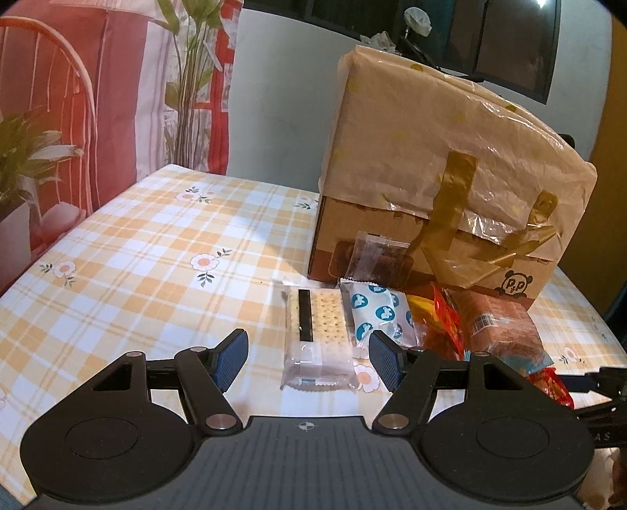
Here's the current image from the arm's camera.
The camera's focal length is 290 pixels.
Query: how far away is the surface at (139, 87) from the camera in this shot
I need it in inches. Use a full sentence.
Result: The camera sees the surface at (139, 87) at a depth of 15.2 inches.
Query: Give me the range from the camera to the surface at (526, 209). I need it in inches. Use a full sentence.
Result: The distance from the camera to the surface at (526, 209) is 8.8 inches.
Query: Let me know the depth of the surface at (492, 233). I need it in inches. Use a full sentence.
Result: From the lens, the surface at (492, 233) is about 9.4 inches away.
Query: What's the camera depth reading for the surface at (470, 392)? I need it in inches. Use a full sentence.
Result: The estimated depth of the surface at (470, 392) from the camera is 2.6 inches.
Query: depth from camera for the surface at (545, 183)
I need it in inches. Use a full sentence.
Result: The camera is separated from the surface at (545, 183) by 8.1 inches.
Query: the depth at the surface at (299, 134)? I need it in inches. Use a full sentence.
Result: Measured from the camera, the surface at (299, 134) is 51.5 inches away.
Query: Depth estimate for the surface at (475, 272), please. I need it in inches. Tell me briefly.
Result: The camera depth at the surface at (475, 272) is 8.6 inches.
